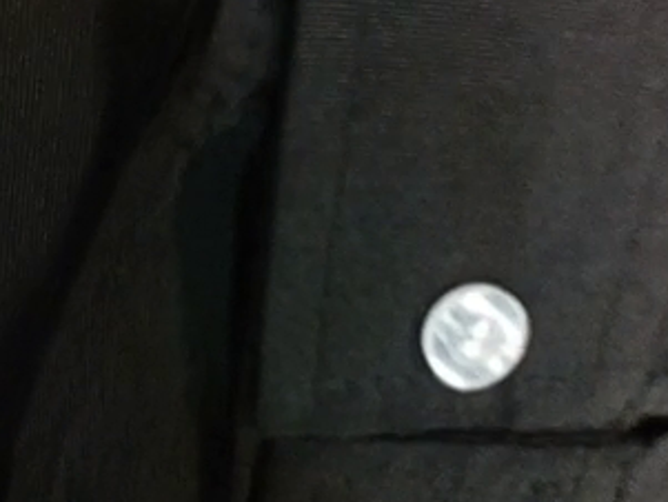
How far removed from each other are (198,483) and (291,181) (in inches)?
1.48

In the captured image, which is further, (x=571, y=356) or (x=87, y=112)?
(x=571, y=356)

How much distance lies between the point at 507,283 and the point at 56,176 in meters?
0.05

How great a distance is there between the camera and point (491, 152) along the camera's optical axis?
8.2 cm

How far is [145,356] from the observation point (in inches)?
3.11

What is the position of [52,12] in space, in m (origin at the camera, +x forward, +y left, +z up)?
(0.068, 0.027, 0.024)

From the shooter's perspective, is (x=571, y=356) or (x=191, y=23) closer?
(x=191, y=23)

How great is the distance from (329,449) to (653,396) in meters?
0.05

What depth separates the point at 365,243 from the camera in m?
0.08

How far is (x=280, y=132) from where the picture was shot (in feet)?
0.25

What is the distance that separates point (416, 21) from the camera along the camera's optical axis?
0.08m

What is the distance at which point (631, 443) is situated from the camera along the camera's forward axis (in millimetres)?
103

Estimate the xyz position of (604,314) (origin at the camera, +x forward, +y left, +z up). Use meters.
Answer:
(0.094, -0.035, -0.008)

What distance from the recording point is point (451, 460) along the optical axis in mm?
94

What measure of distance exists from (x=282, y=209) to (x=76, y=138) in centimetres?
2.2

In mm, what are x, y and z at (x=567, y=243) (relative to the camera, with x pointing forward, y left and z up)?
(89, -28, 1)

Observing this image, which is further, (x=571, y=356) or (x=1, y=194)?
(x=571, y=356)

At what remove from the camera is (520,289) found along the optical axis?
3.50 inches

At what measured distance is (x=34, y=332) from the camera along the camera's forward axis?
0.08 m

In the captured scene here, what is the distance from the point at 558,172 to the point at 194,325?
0.04 meters
